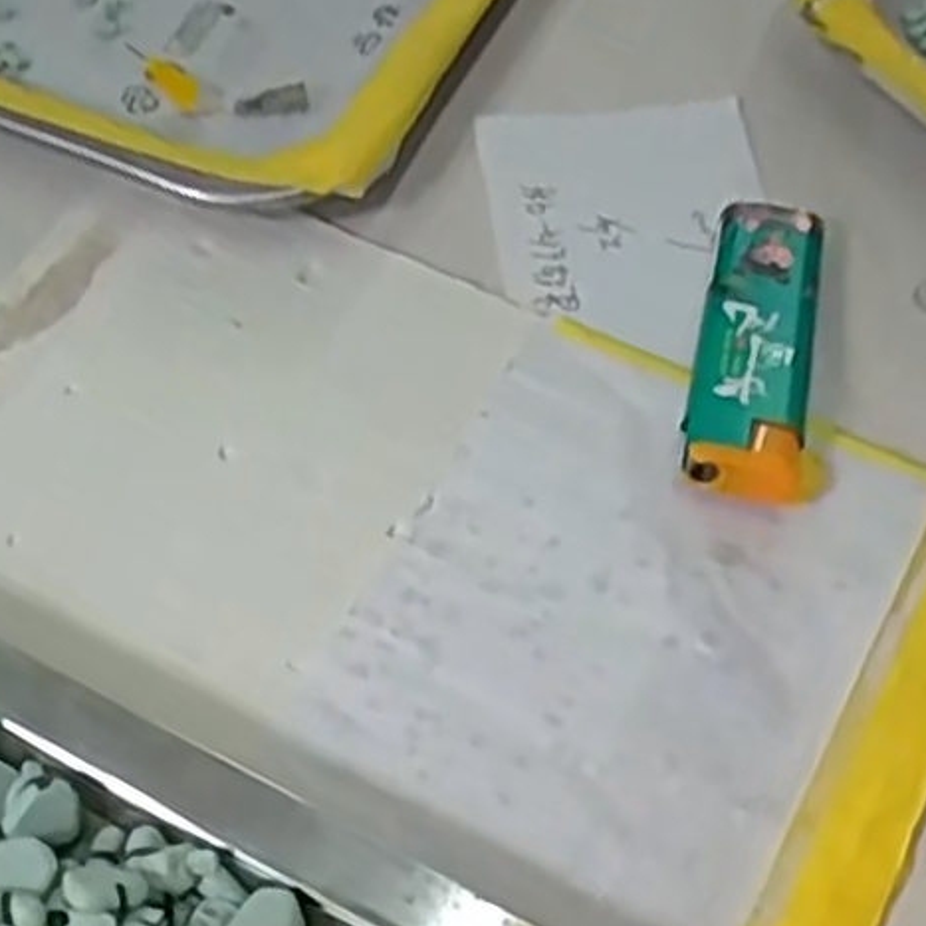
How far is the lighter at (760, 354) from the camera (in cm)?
27.9
